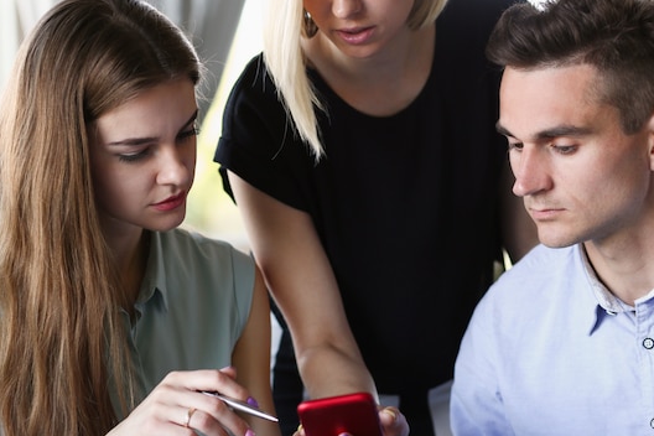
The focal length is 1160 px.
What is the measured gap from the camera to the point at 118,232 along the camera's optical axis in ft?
6.30

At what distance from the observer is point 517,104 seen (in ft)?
5.82

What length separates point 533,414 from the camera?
6.10 ft

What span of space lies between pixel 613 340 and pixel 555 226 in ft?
0.67

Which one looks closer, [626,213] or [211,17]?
[626,213]

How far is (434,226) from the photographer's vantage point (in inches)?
85.0

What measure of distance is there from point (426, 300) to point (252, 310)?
0.36m

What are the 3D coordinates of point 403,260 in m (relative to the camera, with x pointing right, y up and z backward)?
(0.14, -0.08, -2.16)

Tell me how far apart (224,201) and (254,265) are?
1.73 m

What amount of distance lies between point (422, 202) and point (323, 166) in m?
0.20

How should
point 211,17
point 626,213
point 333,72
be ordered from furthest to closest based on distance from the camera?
point 211,17 > point 333,72 > point 626,213

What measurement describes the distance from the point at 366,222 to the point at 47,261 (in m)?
0.63

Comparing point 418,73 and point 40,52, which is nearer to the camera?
point 40,52

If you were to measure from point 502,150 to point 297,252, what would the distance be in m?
0.44

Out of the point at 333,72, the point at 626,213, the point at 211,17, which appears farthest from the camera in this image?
the point at 211,17

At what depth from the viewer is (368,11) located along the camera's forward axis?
1950mm

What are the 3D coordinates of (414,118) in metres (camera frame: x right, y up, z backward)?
(0.16, 0.18, -2.15)

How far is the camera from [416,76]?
2.15 metres

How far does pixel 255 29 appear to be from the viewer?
3.62 m

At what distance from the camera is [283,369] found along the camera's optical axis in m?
2.28

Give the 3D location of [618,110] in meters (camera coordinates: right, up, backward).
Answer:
(0.44, 0.16, -1.75)

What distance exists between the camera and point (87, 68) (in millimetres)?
1751

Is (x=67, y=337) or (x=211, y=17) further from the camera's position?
(x=211, y=17)
